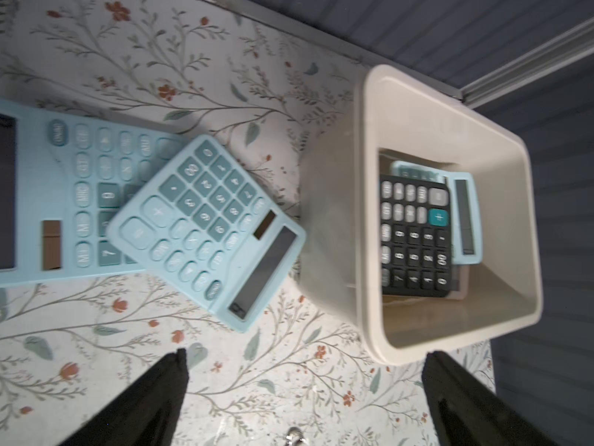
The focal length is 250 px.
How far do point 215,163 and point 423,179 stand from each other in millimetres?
238

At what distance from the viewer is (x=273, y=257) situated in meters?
0.259

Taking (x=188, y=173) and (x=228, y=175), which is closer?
(x=188, y=173)

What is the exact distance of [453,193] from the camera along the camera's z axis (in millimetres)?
332

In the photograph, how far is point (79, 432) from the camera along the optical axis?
62mm

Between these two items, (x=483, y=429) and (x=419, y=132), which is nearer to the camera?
(x=483, y=429)

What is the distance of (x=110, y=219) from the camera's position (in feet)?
0.666

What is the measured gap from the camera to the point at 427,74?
50.7cm

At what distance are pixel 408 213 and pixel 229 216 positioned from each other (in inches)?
7.14

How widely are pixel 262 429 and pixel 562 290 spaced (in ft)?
1.897

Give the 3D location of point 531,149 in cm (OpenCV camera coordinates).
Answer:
(47.3, -13.8, 49.2)

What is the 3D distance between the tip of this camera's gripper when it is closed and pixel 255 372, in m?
0.204

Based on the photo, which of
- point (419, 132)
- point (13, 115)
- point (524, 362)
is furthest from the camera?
point (524, 362)

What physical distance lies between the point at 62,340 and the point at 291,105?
313 millimetres

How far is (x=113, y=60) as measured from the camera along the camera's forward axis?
0.233 meters

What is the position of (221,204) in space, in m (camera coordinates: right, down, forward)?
(-0.070, -0.016, 0.236)

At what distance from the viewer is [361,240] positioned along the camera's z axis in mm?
171

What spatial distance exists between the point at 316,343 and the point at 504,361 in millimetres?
524

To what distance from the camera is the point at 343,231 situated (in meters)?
0.199

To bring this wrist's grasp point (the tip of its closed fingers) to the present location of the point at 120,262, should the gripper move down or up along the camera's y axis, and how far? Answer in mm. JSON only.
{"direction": "up", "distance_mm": 20}

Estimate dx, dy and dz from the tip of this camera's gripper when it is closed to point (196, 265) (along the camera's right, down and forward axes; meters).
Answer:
(-0.090, -0.015, 0.126)

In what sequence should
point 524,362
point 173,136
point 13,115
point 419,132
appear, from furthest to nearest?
point 524,362, point 419,132, point 173,136, point 13,115

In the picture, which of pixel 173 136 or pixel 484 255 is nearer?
pixel 173 136

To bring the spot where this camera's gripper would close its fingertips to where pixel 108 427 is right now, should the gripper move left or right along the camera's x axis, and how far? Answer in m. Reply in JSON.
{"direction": "left", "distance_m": 0.048}

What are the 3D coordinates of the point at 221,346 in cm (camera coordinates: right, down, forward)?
(-7.6, 11.7, 25.4)

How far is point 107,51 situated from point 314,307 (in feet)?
1.057

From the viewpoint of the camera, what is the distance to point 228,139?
27.8 cm
